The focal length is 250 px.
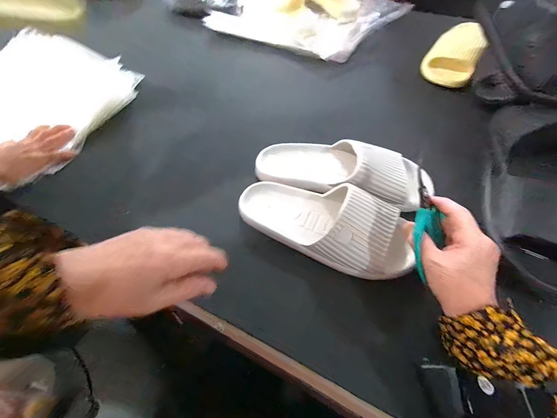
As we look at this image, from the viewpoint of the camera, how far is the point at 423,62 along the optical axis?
580 millimetres

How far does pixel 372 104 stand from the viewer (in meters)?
0.598

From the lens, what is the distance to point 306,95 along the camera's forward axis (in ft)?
1.844

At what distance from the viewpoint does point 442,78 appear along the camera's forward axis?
0.561 meters

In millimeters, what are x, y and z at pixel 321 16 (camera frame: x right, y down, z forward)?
(113, -510, 659)

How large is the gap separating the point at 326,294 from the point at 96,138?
0.551 meters

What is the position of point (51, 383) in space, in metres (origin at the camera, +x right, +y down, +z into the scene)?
(-0.496, 0.383, 0.546)

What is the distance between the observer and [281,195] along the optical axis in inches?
15.48

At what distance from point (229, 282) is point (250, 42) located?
0.593m

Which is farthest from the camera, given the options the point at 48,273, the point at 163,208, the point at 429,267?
the point at 163,208

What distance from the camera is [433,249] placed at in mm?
263

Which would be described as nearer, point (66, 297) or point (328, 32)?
point (66, 297)

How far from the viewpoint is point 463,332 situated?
0.237 m

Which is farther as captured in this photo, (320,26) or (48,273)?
(320,26)

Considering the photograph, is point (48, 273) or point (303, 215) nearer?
point (48, 273)

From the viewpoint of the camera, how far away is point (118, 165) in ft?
1.775

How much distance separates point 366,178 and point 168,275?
27.2cm

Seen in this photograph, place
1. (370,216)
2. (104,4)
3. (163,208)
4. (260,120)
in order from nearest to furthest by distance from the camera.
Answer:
(370,216) < (163,208) < (260,120) < (104,4)

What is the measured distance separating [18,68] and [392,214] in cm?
109.7

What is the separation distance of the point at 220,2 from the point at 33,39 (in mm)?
516

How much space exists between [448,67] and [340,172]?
15.13 inches

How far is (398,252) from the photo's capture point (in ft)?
1.048

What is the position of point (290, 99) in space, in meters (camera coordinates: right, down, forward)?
(0.025, -0.239, 0.545)
